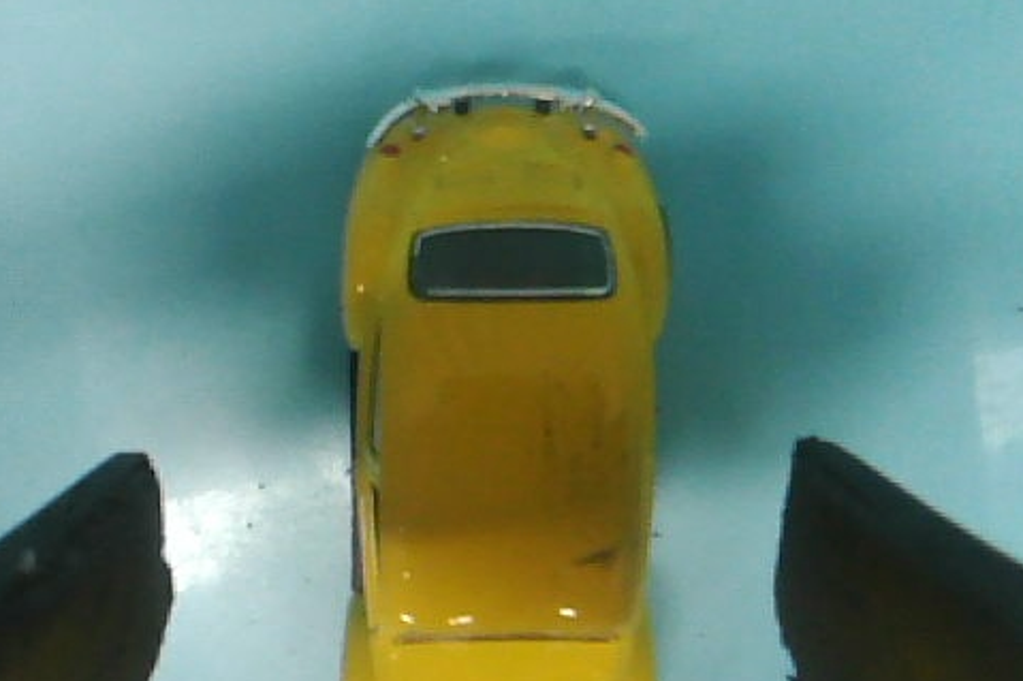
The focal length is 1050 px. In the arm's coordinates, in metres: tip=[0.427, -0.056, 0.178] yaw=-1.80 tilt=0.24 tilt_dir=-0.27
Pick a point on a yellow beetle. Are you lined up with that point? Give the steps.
Yellow beetle: at (500, 470)
Spot straight below the gripper: (463, 553)
Error right in the picture ≈ 0.004 m
Error up in the picture ≈ 0.009 m
Picture right, in the arm's axes = (cos(yaw), sin(yaw)) = (cos(-1.80), sin(-1.80)) = (-0.227, -0.974)
Picture up, in the arm's axes = (-sin(yaw), cos(yaw)) = (0.974, -0.227)
Move = error right × picture right + error up × picture up = 0.004 × (-0.227, -0.974) + 0.009 × (0.974, -0.227) = (0.008, -0.006) m
Goal = tip + move = (0.427, -0.056) + (0.008, -0.006) = (0.435, -0.062) m
Length of the move = √(0.008² + (-0.006)²) = 0.010 m
Lined up (within 0.02 m)? 0.010 < 0.02, so yes
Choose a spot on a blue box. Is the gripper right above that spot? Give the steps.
Blue box: at (105, 65)
Spot straight below the gripper: (463, 553)
Error right in the picture ≈ -0.053 m
Error up in the picture ≈ 0.056 m
Picture right, in the arm's axes = (cos(yaw), sin(yaw)) = (cos(-1.80), sin(-1.80)) = (-0.227, -0.974)
Picture up, in the arm's axes = (-sin(yaw), cos(yaw)) = (0.974, -0.227)
Move = error right × picture right + error up × picture up = -0.053 × (-0.227, -0.974) + 0.056 × (0.974, -0.227) = (0.067, 0.039) m
Goal = tip + move = (0.427, -0.056) + (0.067, 0.039) = (0.494, -0.017) m
Length of the move = √(0.067² + 0.039²) = 0.078 m
Lined up (within 0.02 m)? 0.078 ≥ 0.02, so no
